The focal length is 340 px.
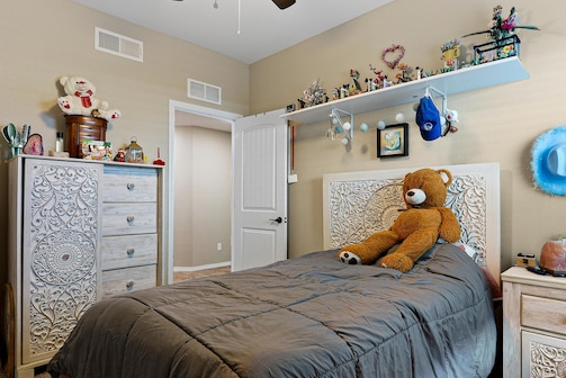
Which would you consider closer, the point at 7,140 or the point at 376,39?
the point at 7,140

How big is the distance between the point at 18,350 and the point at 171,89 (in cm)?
250

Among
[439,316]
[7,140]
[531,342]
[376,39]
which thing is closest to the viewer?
[439,316]

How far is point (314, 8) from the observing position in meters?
3.00

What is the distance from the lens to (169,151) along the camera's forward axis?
139 inches

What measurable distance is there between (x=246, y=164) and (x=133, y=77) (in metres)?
1.37

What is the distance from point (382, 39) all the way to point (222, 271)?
417 cm

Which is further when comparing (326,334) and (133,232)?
(133,232)

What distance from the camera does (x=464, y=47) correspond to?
2.44 m

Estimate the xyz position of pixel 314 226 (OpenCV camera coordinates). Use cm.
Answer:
(32, 38, 339)

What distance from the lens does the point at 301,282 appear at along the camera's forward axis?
171 centimetres

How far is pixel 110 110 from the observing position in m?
3.03

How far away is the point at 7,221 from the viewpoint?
264 centimetres

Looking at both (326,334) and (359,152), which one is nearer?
(326,334)

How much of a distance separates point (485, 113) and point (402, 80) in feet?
2.07

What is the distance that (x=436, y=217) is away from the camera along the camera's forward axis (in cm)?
214

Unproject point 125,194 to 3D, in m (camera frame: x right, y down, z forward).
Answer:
(-1.26, 0.05, 2.82)

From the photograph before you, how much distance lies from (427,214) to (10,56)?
3209 millimetres

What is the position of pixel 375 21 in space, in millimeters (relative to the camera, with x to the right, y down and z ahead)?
(799, -1434, 3004)

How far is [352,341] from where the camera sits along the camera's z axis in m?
1.06

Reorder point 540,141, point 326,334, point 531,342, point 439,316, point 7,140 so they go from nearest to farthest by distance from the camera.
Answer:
point 326,334 < point 439,316 < point 531,342 < point 540,141 < point 7,140

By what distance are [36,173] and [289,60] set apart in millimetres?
2532

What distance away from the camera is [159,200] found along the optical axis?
9.84 ft
